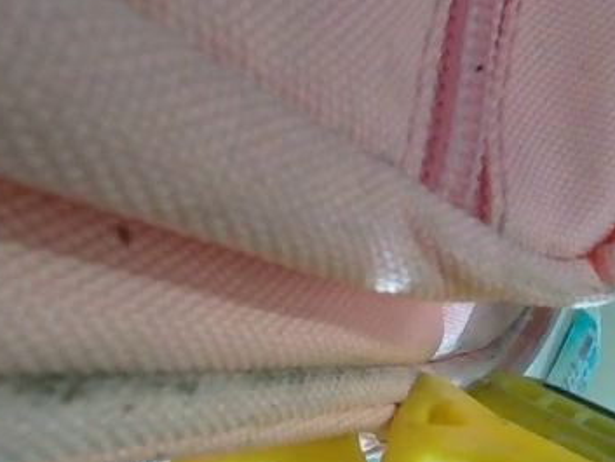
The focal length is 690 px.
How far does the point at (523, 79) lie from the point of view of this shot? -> approx. 8.7 centimeters
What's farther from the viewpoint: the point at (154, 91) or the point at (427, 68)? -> the point at (427, 68)
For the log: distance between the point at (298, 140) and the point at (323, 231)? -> approx. 0.9 centimeters
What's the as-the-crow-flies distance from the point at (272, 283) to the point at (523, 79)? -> approx. 4.5 centimeters
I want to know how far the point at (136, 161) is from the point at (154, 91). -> approx. 0.5 centimeters
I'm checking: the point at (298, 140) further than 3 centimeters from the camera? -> yep
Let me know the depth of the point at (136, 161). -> approx. 5.2 centimeters
